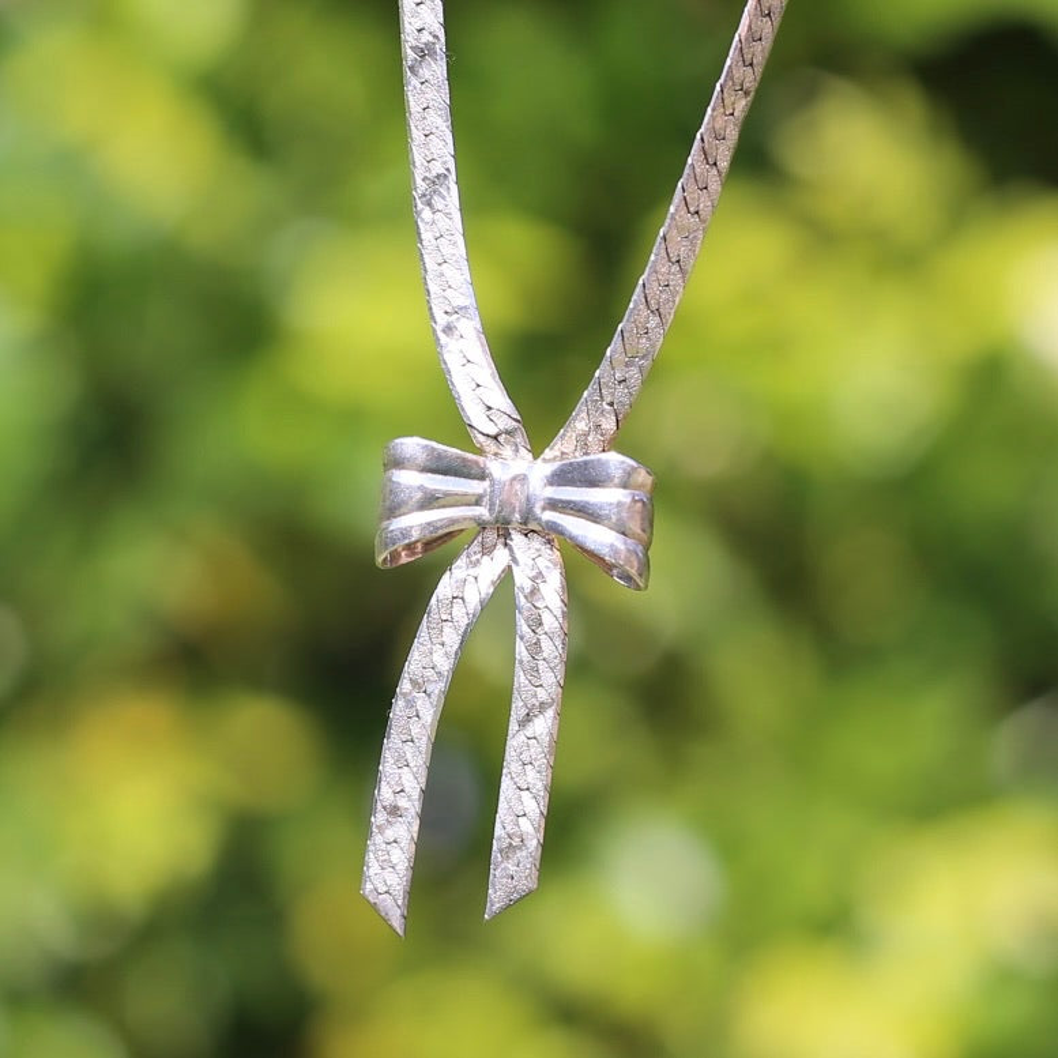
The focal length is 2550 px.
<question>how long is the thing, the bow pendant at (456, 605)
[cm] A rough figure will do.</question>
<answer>Around 4 cm.</answer>
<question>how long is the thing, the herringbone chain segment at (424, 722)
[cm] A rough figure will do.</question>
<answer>Around 3 cm.</answer>
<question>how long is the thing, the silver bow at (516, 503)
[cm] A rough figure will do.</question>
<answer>Around 2 cm.</answer>
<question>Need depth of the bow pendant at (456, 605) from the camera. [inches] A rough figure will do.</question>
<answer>Around 8 in.</answer>
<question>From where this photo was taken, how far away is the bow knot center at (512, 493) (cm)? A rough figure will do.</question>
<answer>Around 21 cm.</answer>
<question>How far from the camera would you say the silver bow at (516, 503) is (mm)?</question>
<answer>Around 207 mm.</answer>
